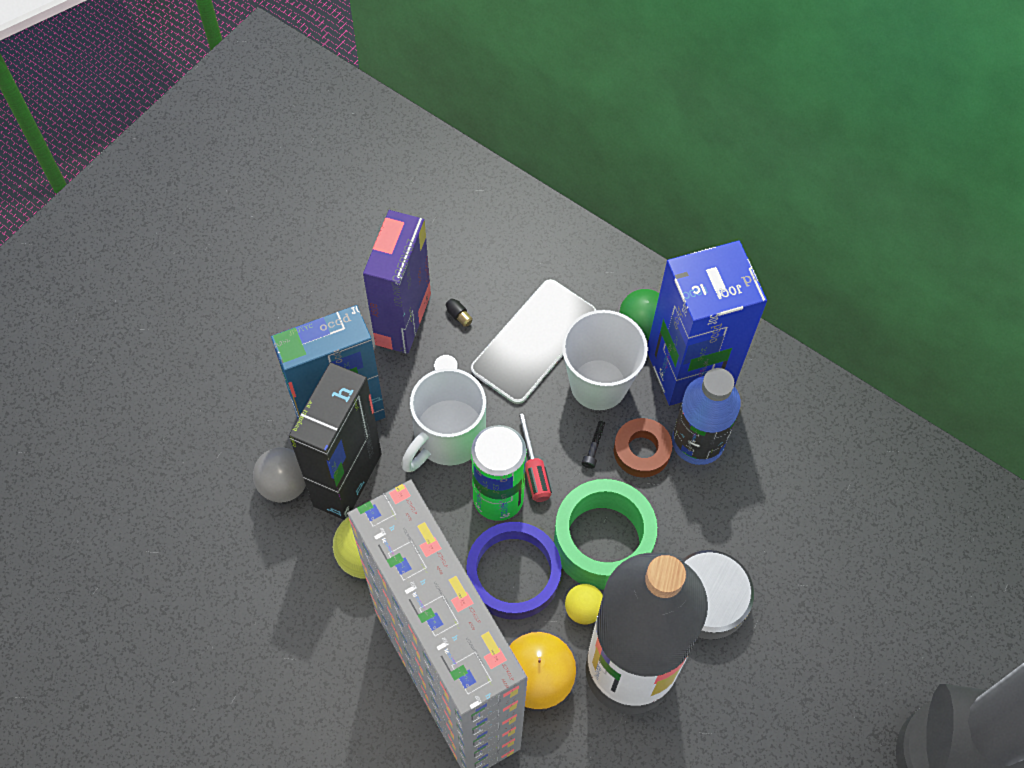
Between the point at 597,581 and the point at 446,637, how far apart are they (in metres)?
0.33

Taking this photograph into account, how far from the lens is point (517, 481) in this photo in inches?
50.96

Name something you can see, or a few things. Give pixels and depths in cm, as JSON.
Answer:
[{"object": "mug", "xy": [445, 413], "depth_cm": 142.7}, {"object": "box", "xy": [398, 281], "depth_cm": 132.3}]

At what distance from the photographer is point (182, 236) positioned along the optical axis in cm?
152.6

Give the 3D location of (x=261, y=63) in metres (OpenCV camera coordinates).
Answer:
(-0.311, -0.398, 1.638)

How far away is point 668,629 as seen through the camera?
3.501ft

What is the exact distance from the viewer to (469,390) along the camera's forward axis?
1.40 metres

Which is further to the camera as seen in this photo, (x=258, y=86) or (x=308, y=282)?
(x=258, y=86)

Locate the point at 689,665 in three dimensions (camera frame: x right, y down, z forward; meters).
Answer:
(0.177, 0.281, 1.314)

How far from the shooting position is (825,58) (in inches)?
53.93

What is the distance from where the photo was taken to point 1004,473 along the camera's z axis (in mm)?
1409

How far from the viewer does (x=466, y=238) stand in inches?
60.22

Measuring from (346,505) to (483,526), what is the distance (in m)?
0.14

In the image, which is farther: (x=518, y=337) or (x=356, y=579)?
(x=518, y=337)

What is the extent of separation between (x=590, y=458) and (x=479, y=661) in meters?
0.41

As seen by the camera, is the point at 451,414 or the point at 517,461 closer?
the point at 517,461

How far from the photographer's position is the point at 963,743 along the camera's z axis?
3.736 ft

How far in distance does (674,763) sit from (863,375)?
0.71m
